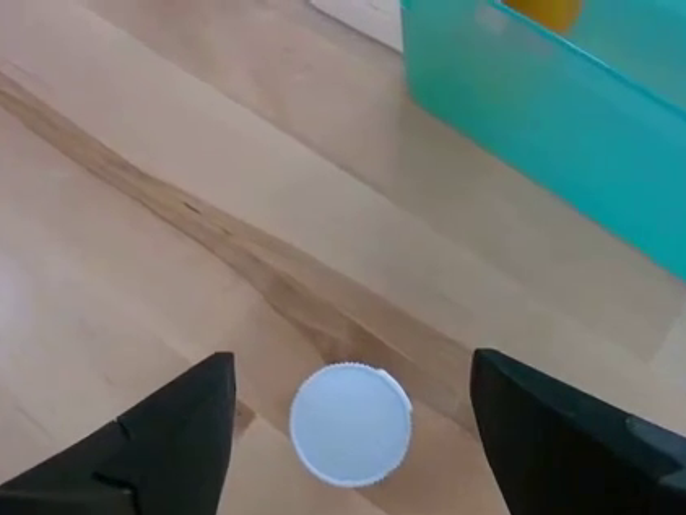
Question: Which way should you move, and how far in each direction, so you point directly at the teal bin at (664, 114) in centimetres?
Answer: 7 cm right and 5 cm up.

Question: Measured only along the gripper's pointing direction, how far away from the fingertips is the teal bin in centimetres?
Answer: Approx. 3 cm.

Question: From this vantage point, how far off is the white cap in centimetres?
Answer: Approx. 11 cm.

